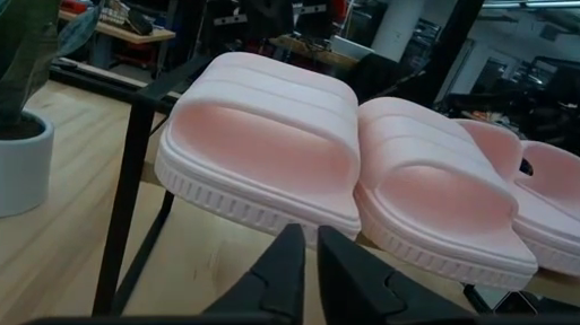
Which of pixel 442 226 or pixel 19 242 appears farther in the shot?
pixel 19 242

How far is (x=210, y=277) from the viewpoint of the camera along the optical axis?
0.33 meters

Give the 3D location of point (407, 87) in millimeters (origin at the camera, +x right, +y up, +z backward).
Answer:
(242, 154, -773)

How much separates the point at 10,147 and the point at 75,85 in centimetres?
47.7

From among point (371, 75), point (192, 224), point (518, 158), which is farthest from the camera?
point (371, 75)

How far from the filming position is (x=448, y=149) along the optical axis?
207mm

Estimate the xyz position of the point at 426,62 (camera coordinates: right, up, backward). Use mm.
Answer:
(271, 198, -746)

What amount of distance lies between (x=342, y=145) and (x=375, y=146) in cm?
3.6

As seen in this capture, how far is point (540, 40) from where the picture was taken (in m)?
4.09

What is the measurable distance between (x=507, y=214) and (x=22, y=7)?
0.34 meters

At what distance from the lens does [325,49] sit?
2.98m

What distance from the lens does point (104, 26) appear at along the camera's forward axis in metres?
2.04

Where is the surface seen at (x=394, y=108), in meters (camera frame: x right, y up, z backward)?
(0.066, 0.034, -0.239)

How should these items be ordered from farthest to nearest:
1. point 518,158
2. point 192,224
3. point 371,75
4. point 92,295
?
point 371,75, point 192,224, point 518,158, point 92,295

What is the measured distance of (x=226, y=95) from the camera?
177 millimetres

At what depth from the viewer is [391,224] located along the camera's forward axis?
179 millimetres

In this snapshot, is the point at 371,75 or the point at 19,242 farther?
the point at 371,75

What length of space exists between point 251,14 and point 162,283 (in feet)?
1.32

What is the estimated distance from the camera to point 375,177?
0.632 feet

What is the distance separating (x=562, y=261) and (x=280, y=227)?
0.17 m

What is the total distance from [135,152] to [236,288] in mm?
134

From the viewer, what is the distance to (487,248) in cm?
19.0

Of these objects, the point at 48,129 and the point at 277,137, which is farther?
the point at 48,129
